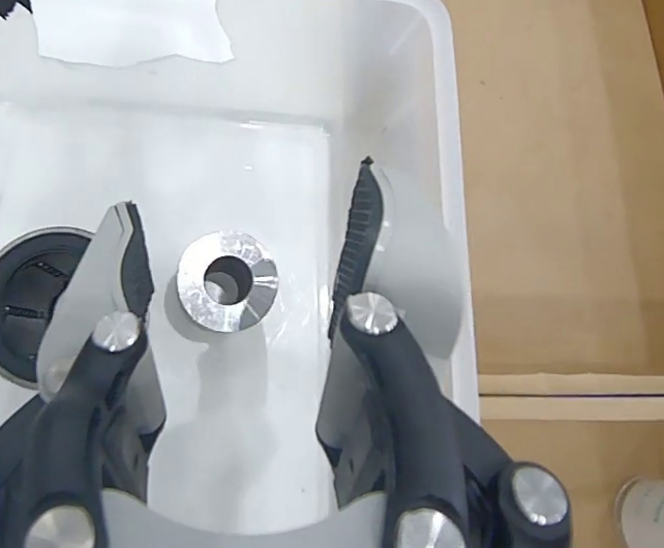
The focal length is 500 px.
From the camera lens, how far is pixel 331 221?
252mm

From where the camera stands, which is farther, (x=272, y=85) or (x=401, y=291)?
(x=272, y=85)

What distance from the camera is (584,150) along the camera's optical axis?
0.975 feet

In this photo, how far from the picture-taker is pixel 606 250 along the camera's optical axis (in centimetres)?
29.1

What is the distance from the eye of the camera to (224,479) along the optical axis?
0.738 ft

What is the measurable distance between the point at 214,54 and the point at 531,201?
189 mm

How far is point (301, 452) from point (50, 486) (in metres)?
0.181

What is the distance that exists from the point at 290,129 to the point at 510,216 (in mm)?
129

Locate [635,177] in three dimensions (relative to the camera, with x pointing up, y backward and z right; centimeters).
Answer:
(5.7, -30.4, 17.9)

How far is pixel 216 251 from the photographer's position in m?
0.184

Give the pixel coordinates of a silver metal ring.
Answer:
(261, 287)

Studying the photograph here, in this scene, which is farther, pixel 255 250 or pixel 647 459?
pixel 647 459

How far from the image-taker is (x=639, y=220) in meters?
0.300

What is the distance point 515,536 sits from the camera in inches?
2.85

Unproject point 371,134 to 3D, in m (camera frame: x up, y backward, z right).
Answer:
(0.063, -0.222, 0.017)

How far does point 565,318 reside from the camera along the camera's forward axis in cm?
27.8

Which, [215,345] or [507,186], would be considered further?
[507,186]

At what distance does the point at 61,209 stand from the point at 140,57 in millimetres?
81
